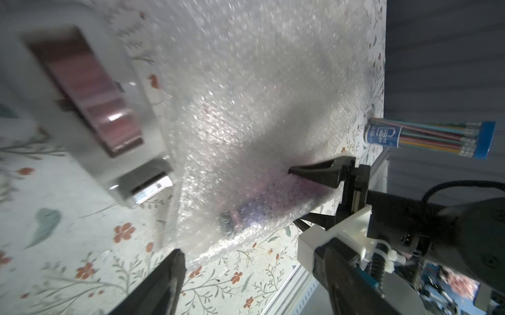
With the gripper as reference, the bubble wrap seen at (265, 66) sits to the right.
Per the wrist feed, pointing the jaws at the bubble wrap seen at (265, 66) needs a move up.
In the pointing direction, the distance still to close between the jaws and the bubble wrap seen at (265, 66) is seven inches.
